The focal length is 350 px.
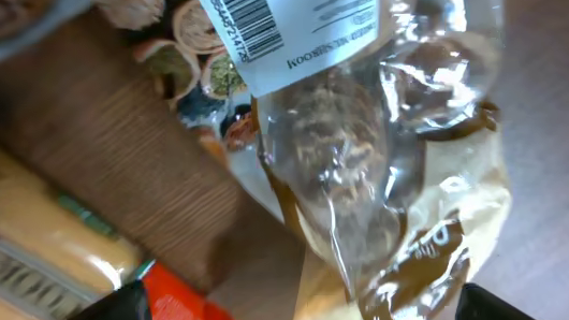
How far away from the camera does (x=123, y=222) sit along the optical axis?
164 millimetres

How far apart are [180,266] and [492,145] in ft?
0.534

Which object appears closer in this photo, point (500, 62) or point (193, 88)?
point (193, 88)

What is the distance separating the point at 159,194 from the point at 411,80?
0.119m

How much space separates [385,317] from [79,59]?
18.1cm

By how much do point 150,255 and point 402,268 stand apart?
13.0 cm

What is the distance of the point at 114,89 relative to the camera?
0.462 feet

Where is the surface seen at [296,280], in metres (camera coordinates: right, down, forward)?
(0.007, 0.070, 0.200)

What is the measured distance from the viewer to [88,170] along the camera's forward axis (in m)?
0.152

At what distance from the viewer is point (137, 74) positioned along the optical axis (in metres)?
0.141

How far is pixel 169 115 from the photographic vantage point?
0.149 meters

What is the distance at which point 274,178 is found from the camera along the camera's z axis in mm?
126

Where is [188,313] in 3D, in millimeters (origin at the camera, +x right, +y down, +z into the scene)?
(-46, 73, 166)

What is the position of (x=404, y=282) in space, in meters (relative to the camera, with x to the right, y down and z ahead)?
(0.065, 0.066, 0.182)

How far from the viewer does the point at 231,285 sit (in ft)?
0.627

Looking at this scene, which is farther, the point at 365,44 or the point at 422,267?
the point at 422,267

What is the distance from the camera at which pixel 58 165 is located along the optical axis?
14.9 centimetres

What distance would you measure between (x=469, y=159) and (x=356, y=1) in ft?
0.304

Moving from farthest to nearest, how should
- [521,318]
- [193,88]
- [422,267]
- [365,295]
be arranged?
[422,267] > [365,295] > [193,88] > [521,318]

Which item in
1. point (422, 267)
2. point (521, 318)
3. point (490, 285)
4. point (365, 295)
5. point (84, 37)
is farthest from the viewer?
point (490, 285)

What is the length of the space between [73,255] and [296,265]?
10.8 centimetres

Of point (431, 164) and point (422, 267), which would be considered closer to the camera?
point (431, 164)

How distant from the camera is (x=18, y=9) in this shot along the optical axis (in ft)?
0.345
